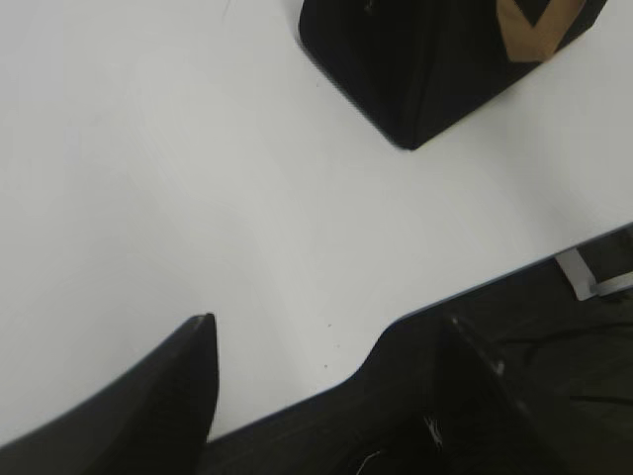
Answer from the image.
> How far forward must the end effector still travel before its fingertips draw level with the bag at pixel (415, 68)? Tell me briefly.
23.5 cm more.
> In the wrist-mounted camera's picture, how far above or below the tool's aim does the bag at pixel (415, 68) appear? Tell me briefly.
Estimate: 5.1 cm up.
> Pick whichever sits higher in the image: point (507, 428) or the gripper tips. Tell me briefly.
The gripper tips are higher in the image.
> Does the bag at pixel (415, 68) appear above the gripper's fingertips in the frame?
Yes.
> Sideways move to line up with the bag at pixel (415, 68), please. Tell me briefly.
About 6.1 cm to the right, I think.
